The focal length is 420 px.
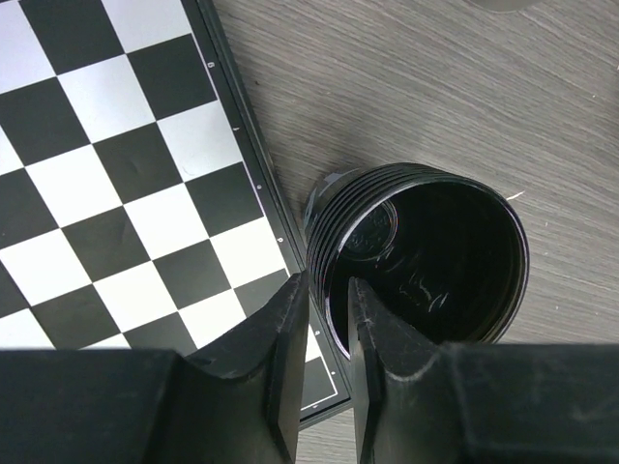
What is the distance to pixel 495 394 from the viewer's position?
31 millimetres

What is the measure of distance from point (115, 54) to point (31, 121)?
0.06 meters

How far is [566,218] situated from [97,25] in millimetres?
339

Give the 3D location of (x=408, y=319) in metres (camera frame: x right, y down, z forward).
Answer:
(0.050, 0.043, 0.205)

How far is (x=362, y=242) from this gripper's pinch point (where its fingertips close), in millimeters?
103

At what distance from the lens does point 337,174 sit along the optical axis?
0.896 ft

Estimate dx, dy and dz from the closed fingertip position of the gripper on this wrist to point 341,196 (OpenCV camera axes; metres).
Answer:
(0.007, -0.033, 0.024)

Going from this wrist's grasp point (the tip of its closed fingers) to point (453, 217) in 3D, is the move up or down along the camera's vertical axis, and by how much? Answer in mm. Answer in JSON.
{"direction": "up", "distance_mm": 26}

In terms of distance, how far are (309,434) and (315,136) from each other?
229 millimetres

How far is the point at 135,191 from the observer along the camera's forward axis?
23.7 cm

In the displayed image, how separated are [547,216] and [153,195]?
283mm

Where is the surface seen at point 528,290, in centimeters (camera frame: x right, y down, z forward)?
(17.9, 4.8, 33.0)

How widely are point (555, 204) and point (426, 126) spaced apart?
0.13m

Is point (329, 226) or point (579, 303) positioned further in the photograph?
point (579, 303)

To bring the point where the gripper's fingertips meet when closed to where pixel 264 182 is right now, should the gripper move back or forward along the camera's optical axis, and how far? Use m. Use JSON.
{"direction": "forward", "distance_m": 0.100}

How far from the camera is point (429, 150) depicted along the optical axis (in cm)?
28.2

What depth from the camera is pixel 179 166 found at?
0.780 ft

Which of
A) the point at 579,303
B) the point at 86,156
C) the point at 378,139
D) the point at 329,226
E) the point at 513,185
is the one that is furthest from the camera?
the point at 579,303

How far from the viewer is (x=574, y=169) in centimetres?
30.7

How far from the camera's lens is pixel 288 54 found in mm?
250

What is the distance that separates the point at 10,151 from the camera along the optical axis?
0.726ft

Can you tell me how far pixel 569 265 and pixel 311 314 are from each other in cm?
22.0

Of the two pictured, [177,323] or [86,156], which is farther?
[177,323]

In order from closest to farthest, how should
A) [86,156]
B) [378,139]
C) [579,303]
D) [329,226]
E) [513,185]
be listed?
[329,226] < [86,156] < [378,139] < [513,185] < [579,303]

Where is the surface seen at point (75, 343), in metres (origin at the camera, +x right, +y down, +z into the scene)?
(-0.138, 0.066, 0.254)

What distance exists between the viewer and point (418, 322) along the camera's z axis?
201mm

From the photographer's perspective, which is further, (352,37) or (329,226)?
(352,37)
